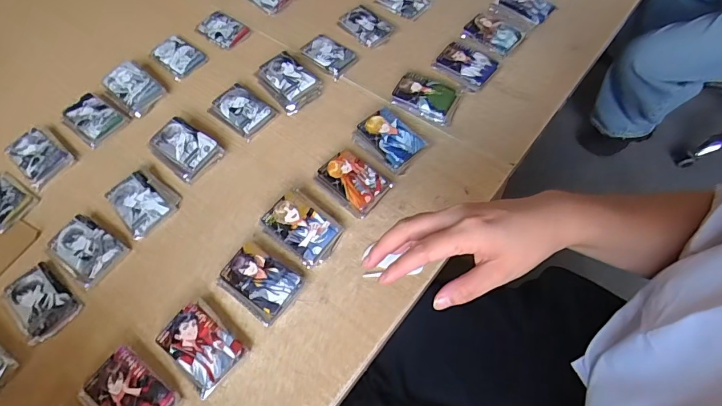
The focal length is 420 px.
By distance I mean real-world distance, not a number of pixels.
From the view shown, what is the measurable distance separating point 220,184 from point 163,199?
75 millimetres

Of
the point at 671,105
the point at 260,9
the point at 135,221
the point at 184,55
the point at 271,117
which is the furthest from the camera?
the point at 671,105

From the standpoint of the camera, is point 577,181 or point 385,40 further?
point 577,181

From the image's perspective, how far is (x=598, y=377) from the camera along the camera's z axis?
0.431 metres

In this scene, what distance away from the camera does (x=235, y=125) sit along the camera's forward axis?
0.624m

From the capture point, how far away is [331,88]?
0.674m

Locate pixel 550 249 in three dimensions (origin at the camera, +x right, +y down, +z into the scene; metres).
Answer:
(0.171, 0.042, 0.385)

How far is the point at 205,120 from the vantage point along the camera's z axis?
64.5 centimetres

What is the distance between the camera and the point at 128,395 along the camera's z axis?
433 mm

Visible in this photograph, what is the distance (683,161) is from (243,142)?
1833 millimetres

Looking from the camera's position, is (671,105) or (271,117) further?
(671,105)

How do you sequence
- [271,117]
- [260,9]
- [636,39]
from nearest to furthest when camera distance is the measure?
1. [271,117]
2. [260,9]
3. [636,39]

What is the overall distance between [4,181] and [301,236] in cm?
44.0

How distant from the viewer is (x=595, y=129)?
1.619 meters

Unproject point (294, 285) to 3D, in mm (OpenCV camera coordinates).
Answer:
(-77, 96, 489)

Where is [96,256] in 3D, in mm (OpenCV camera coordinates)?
(-323, 65, 519)

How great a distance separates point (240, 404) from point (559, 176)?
159.0 centimetres

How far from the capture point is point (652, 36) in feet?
3.731

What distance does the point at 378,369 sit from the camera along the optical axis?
0.531 m

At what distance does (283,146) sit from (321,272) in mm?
207

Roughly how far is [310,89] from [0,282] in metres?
0.474

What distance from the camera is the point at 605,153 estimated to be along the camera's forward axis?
1673 millimetres

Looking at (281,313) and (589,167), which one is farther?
(589,167)
